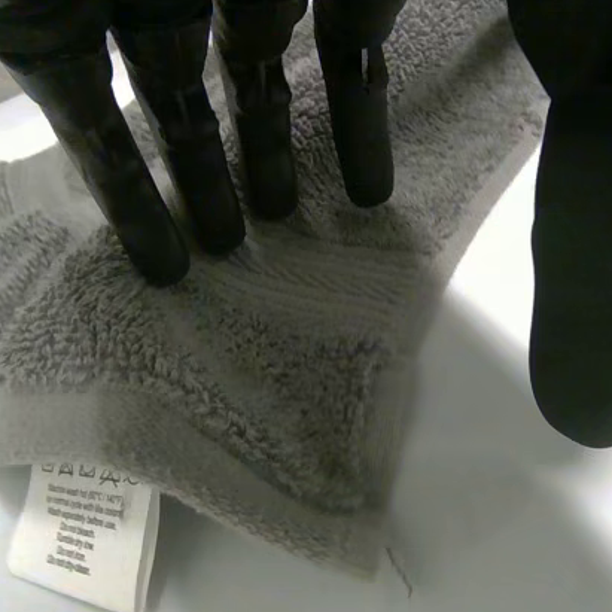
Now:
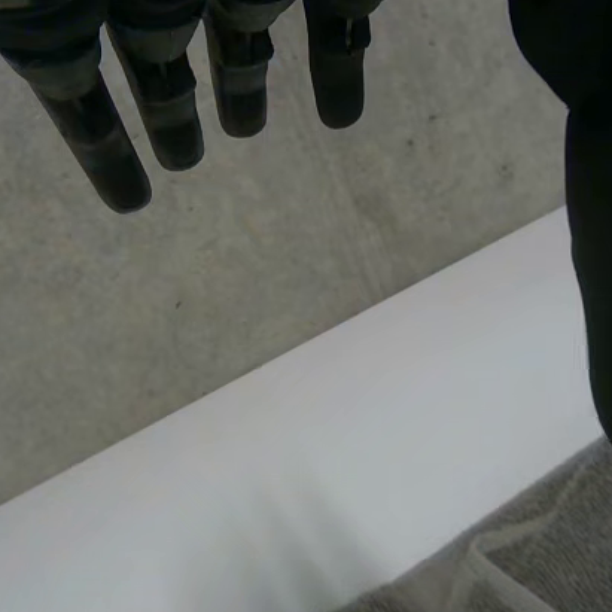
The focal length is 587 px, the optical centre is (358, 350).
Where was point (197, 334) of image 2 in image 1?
out of view
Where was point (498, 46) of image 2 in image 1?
out of view
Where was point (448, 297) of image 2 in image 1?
out of view
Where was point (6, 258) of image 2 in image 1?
out of view
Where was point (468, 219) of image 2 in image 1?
out of view
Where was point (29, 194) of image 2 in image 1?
out of view
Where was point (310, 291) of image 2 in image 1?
out of view
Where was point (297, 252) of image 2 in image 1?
out of view
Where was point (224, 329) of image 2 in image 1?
out of view
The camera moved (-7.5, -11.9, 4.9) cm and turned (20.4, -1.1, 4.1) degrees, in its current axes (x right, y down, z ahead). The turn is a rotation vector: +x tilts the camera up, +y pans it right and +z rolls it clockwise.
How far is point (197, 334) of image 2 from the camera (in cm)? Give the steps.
Same point in image 1: out of view, so can't triangulate
Depth by eye ≈ 61.2 cm
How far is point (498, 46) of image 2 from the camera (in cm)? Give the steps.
Same point in image 1: out of view, so can't triangulate
Depth by eye ≈ 67.6 cm
